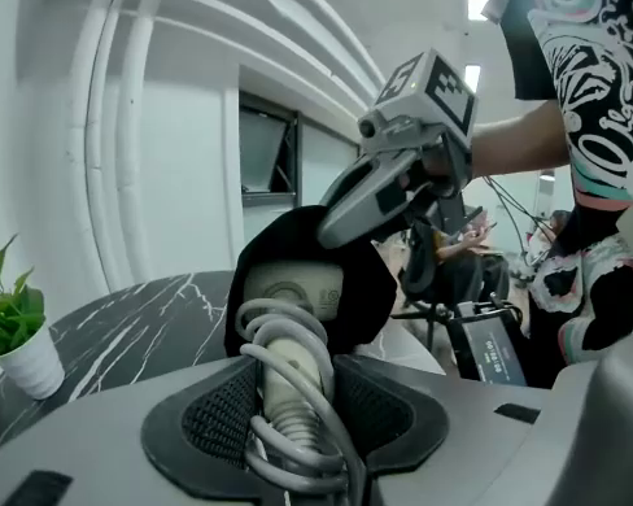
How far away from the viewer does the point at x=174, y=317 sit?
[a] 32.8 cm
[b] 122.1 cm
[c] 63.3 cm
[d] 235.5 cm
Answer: a
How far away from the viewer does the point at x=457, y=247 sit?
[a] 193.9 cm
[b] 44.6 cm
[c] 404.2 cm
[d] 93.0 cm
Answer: d
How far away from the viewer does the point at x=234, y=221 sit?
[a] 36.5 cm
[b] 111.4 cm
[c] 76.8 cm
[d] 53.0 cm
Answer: b
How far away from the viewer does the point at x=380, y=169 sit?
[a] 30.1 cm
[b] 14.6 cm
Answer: b
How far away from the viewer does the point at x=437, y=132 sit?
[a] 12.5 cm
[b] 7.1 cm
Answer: a
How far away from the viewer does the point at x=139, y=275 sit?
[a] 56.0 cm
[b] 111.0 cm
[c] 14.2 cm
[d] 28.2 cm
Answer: a
